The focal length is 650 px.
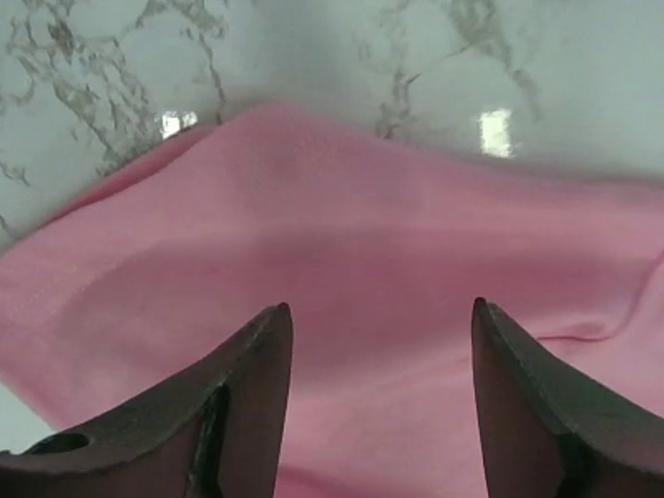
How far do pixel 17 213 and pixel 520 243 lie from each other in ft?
0.487

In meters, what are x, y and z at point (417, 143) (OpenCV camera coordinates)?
(0.025, -0.031, 0.188)

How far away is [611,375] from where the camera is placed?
21.5 cm

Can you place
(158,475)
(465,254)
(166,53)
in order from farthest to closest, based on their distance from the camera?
(465,254), (166,53), (158,475)

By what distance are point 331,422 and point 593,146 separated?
0.400ft

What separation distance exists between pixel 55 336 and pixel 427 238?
0.117 m

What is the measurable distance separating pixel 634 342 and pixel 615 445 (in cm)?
15.8

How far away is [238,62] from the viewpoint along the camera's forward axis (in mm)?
179

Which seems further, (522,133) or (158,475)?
(522,133)

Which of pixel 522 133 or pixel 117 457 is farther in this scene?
pixel 522 133

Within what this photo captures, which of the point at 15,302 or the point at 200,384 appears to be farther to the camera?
the point at 15,302

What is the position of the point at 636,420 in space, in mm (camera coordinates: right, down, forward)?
(38, 22, 79)

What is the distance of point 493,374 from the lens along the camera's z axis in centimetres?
11.6

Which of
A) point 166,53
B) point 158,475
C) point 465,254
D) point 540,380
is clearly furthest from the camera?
point 465,254

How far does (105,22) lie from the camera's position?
0.176m

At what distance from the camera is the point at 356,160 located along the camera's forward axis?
189 millimetres

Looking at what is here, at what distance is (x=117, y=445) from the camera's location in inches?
2.92

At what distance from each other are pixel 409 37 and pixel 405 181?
4.1 cm

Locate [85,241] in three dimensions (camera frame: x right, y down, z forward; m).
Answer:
(-0.070, -0.002, 0.193)

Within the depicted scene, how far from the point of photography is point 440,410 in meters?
0.218

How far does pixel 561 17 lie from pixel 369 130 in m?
0.063

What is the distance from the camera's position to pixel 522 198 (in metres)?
0.193

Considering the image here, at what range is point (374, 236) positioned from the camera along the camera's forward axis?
196 mm
